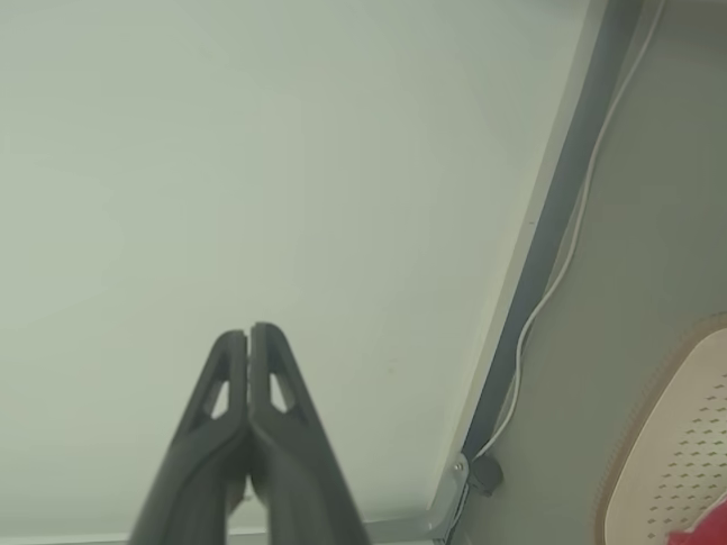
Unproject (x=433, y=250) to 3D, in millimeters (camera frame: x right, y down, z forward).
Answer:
(94, -32, 835)

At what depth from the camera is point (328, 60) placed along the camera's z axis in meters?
0.668

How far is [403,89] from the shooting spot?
2.335 ft

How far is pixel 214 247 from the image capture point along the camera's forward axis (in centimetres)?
73.6

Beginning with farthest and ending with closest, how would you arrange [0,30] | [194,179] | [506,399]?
[506,399]
[194,179]
[0,30]

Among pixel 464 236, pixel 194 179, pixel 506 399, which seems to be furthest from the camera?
pixel 506 399

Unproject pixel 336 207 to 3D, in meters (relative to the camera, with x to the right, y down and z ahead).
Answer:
(-0.039, -0.088, 0.760)

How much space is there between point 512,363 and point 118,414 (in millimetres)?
643

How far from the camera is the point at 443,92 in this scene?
0.728 m

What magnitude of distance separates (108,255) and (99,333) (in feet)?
0.422

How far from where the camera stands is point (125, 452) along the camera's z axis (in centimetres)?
86.4

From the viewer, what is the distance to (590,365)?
80.9 cm

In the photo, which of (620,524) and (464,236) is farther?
(464,236)

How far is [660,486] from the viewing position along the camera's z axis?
0.545 metres

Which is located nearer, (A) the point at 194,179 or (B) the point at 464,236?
(A) the point at 194,179

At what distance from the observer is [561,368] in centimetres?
86.9

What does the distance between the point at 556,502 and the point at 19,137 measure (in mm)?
887

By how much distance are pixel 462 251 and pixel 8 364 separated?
688 millimetres

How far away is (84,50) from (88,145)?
10.9cm

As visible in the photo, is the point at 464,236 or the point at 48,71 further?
the point at 464,236

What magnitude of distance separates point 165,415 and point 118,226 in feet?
1.102

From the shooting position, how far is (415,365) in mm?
933

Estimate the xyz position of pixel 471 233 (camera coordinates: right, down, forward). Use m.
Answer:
(0.146, -0.056, 0.838)
